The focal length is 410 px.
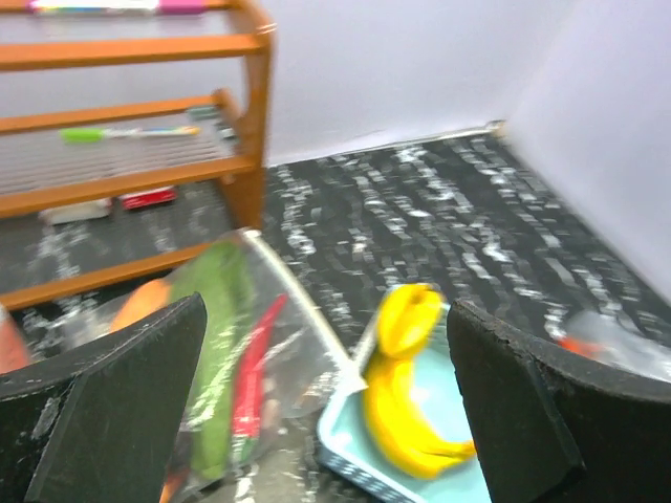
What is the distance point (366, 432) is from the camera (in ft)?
1.466

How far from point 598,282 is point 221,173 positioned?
0.614 metres

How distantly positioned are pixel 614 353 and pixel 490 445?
1.756 ft

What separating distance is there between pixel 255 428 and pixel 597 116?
80.8 centimetres

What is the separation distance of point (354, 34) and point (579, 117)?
484 millimetres

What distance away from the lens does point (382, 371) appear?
43.7cm

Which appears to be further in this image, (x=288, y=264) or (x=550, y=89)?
(x=550, y=89)

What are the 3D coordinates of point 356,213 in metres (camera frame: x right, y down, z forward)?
(0.047, -0.067, 0.671)

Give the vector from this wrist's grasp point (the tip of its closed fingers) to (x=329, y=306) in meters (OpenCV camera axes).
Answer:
(0.004, 0.050, 0.398)

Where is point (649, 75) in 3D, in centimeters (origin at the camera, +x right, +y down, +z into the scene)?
(53.9, -29.9, 68.0)

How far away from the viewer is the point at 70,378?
0.076 m

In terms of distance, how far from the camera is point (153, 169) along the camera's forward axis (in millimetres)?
434

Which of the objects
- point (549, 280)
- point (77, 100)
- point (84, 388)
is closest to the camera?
point (84, 388)

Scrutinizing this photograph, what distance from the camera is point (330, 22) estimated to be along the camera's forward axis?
23.61 inches

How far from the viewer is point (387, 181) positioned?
73.5cm

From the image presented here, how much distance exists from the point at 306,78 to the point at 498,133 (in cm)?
49.5

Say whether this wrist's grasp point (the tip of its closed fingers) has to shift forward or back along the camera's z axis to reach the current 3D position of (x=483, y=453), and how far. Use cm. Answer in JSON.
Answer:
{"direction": "back", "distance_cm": 3.6}

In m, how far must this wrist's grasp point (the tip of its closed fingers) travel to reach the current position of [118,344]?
0.070

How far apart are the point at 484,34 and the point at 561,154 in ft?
0.964

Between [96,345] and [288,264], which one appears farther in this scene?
[288,264]

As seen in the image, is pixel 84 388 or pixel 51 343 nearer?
pixel 84 388

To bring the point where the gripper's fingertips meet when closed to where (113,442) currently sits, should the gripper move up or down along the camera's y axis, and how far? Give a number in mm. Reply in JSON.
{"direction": "down", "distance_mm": 22}

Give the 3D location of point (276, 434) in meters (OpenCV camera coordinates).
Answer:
(-0.055, 0.191, 0.434)

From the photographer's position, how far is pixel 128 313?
0.447 meters

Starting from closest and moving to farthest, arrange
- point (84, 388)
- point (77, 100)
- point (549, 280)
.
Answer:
point (84, 388)
point (77, 100)
point (549, 280)

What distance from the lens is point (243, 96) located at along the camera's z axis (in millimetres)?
622

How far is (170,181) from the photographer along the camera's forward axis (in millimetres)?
425
